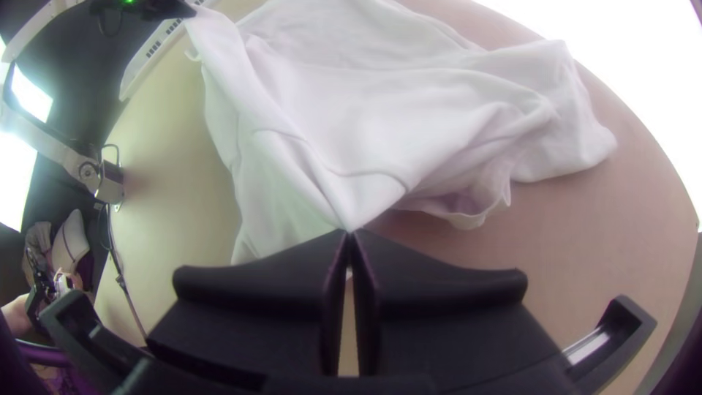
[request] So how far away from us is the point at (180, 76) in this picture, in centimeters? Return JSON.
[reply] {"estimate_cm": 41.2}
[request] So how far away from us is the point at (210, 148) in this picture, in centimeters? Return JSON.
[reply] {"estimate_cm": 30.8}
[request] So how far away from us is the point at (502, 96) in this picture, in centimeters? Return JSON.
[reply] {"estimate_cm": 18.5}
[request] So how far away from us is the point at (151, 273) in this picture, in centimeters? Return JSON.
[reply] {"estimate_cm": 27.2}
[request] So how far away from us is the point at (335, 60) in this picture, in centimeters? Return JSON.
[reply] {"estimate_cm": 29.6}
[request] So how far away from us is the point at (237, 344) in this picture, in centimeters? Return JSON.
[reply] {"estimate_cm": 3.2}
